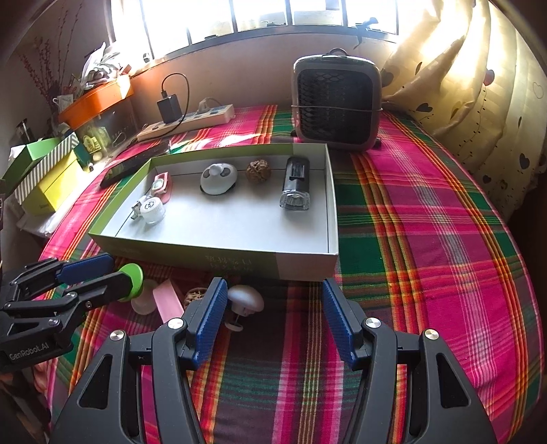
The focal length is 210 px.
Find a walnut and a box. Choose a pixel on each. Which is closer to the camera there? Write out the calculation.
Walnut: pixel (259, 171), depth ≈ 21.4 cm
Box: pixel (240, 232), depth ≈ 18.7 cm
Comparison: 18.7 < 21.4
Closer: box
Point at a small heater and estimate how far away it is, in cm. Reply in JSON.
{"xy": [337, 91], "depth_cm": 20.6}
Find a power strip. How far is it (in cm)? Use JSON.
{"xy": [221, 114], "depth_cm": 38.8}
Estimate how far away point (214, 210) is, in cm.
21.0
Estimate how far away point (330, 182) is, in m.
0.18
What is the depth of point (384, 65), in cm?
31.7
